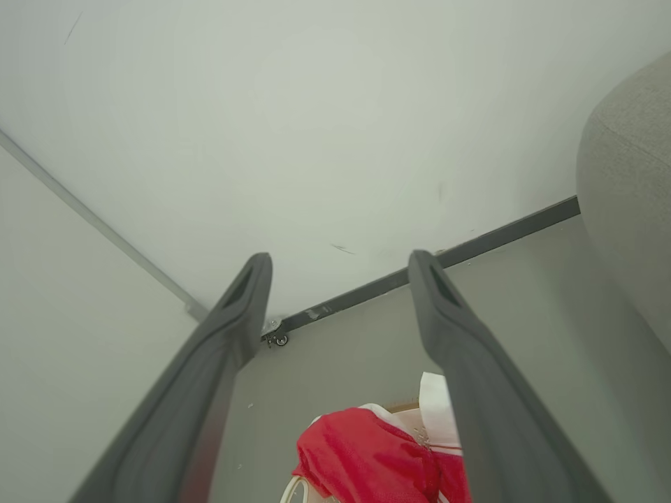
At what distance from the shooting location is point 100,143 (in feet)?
2.465

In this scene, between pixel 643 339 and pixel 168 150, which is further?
pixel 168 150

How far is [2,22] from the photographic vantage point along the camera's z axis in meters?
0.617

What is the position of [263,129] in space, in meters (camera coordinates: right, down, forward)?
(-0.147, -0.249, 0.694)

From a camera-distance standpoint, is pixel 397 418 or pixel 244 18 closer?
pixel 397 418

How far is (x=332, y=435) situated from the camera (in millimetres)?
479

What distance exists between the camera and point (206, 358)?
7.5 centimetres

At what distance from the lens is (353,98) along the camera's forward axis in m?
0.641

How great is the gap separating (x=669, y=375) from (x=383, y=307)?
537 millimetres

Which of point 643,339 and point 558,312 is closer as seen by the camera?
point 643,339

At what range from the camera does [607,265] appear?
45.3 centimetres

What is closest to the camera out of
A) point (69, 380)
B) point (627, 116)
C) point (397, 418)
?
point (627, 116)

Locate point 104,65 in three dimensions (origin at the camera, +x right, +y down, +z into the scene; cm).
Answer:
(-45.9, -37.1, 64.9)

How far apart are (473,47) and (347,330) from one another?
0.666 meters

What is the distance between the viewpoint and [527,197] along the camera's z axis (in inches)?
28.64

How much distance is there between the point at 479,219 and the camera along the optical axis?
2.524ft

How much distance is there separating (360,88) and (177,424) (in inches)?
25.93

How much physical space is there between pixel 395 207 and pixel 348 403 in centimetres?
43.5

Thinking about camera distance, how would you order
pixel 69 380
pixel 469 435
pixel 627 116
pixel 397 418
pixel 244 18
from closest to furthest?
pixel 469 435, pixel 627 116, pixel 397 418, pixel 244 18, pixel 69 380

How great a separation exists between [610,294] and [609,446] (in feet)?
0.816

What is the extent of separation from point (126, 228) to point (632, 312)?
42.81 inches

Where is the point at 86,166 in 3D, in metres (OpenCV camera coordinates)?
(-0.598, -0.204, 0.791)

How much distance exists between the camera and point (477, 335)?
81 millimetres
